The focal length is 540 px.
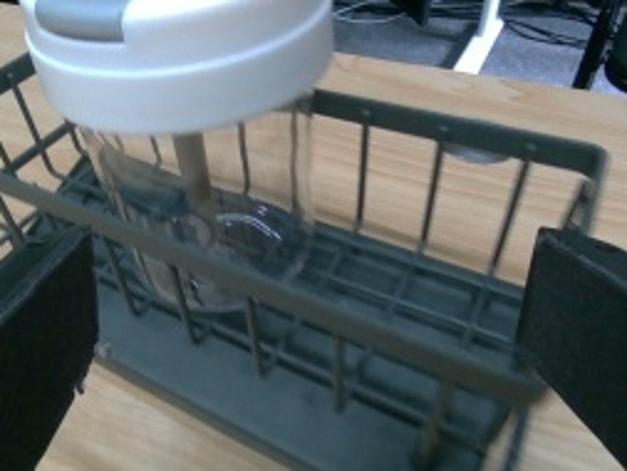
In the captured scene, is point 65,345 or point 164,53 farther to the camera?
point 164,53

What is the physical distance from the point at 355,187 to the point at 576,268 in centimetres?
23.4

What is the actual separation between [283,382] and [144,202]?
0.307ft

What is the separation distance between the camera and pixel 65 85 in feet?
0.40

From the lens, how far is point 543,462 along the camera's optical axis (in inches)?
8.08

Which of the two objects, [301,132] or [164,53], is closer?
[164,53]

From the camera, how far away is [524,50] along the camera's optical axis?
66.57 inches

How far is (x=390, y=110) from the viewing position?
190 millimetres

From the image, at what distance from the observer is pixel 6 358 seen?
0.06 m

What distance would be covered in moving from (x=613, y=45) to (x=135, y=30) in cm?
87.4

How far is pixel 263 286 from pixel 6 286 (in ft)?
0.24

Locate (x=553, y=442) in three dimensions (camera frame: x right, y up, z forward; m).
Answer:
(0.089, -0.077, 0.211)

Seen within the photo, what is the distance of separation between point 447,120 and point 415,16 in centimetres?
152.1

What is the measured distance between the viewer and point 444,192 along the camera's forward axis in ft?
1.03

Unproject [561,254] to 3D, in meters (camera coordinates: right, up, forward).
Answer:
(0.038, -0.003, 0.088)

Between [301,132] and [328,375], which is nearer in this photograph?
[301,132]

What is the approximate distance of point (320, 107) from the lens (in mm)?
203

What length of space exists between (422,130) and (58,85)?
118 mm

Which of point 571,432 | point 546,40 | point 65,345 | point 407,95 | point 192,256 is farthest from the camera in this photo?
point 546,40

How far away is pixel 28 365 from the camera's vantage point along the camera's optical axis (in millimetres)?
67

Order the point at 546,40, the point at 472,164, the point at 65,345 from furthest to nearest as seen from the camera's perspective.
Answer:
the point at 546,40, the point at 472,164, the point at 65,345

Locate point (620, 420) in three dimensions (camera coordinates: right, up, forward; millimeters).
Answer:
(42, -25, 78)

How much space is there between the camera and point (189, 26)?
11.2 cm
